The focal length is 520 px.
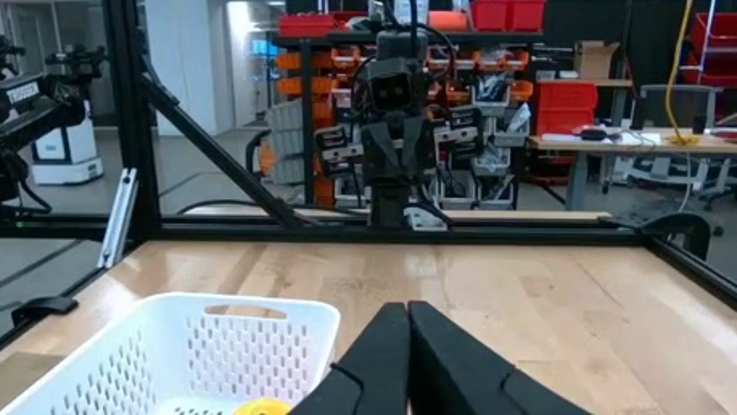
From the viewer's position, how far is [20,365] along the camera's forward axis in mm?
417

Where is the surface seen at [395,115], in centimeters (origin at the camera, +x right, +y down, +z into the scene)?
(2.8, -10.1, 57.4)

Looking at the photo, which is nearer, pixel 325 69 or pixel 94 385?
pixel 94 385

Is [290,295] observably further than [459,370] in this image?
Yes

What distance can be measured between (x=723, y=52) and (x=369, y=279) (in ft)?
13.76

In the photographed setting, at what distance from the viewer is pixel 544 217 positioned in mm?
823

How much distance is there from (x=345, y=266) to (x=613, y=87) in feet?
11.15

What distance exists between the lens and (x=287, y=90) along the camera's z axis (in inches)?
103.88

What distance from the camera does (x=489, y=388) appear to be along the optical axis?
65 mm

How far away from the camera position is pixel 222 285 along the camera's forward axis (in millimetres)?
591

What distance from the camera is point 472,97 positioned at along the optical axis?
2206 millimetres

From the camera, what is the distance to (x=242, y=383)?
37.1 centimetres

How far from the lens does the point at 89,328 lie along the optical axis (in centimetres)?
48.5

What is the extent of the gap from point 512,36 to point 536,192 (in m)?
1.63

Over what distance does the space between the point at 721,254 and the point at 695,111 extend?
81.4 centimetres

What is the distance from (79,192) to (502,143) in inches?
111.94

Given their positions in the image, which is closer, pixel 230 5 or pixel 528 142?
pixel 528 142

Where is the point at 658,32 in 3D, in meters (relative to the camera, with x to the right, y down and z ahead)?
(1.993, -1.197, 3.660)

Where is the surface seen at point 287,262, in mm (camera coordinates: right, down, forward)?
(-106, 72, 667)

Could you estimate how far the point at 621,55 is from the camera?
3650 millimetres

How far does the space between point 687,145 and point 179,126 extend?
2.15 meters

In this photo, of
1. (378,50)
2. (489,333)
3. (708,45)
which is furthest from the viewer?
(708,45)

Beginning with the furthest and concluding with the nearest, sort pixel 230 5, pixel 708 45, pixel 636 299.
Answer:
pixel 230 5, pixel 708 45, pixel 636 299
